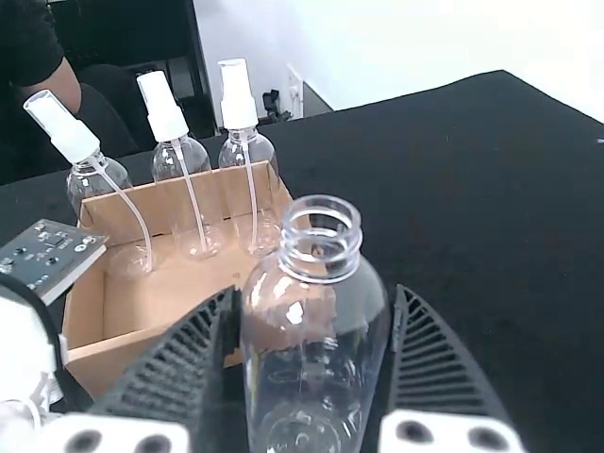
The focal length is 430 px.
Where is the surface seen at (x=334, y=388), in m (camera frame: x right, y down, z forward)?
(0.011, 0.047, 0.123)

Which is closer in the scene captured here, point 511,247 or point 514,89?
point 511,247

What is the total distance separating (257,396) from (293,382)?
0.057ft

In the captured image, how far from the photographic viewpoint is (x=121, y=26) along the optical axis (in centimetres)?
121.3

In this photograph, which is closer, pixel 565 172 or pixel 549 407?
pixel 549 407

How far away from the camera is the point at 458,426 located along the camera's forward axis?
0.249 ft

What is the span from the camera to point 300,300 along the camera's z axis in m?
0.111

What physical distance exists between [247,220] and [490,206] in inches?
7.61

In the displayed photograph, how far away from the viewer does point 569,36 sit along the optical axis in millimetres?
476

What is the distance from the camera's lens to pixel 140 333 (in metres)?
0.234

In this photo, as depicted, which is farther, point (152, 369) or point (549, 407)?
point (549, 407)

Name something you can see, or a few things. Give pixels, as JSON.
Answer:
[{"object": "clear open-necked bottle", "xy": [311, 320]}]

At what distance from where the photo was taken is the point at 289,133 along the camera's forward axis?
1.492 feet

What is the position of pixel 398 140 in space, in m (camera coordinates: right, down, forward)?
(0.101, -0.082, 0.424)

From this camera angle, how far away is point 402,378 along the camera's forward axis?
0.305 feet

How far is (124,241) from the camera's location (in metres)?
0.326

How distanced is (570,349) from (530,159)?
18.6 centimetres

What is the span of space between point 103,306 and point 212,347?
234 mm
